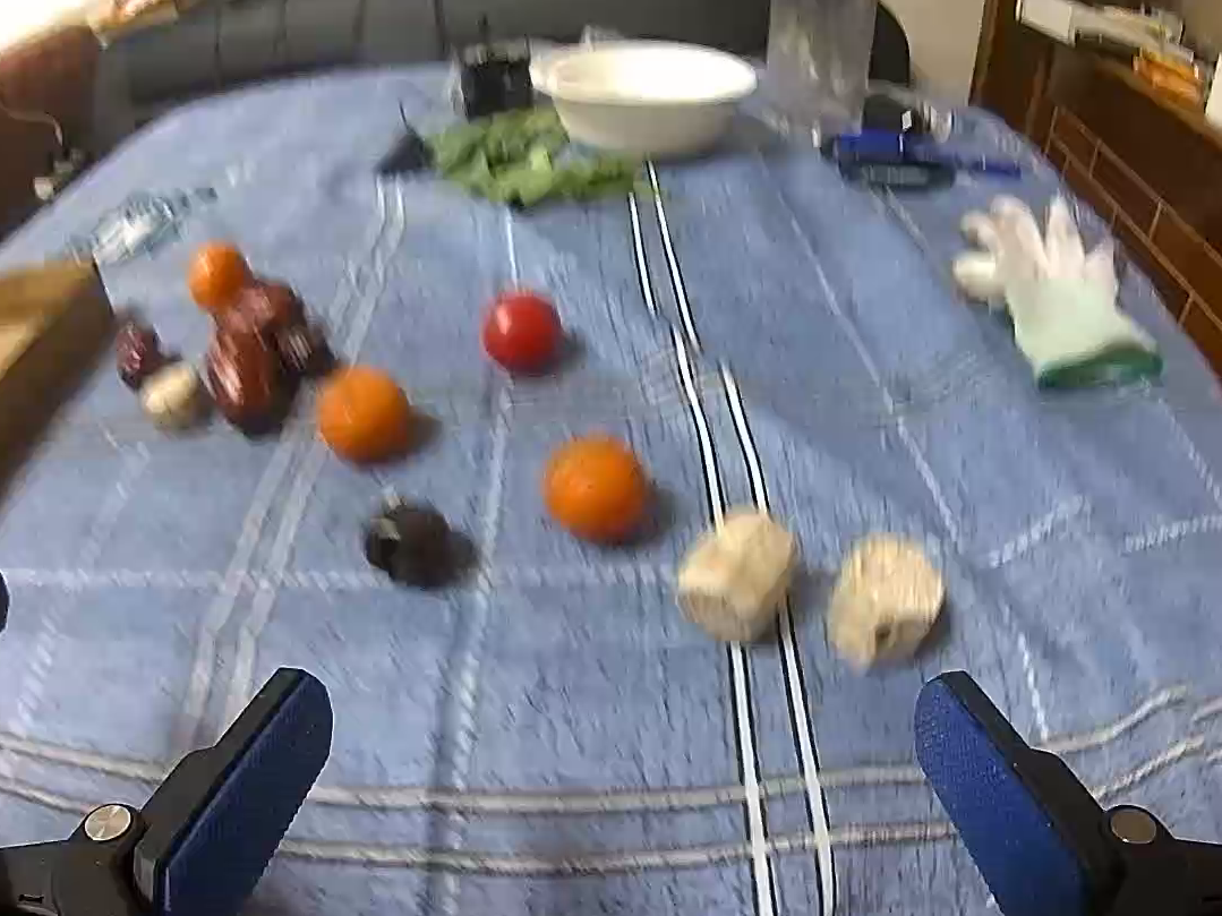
> Relative to the camera, what is the 3D location of the white glove? Give three values in millimeters along the axes x right, y up, z forward.
[196, 58, 249]
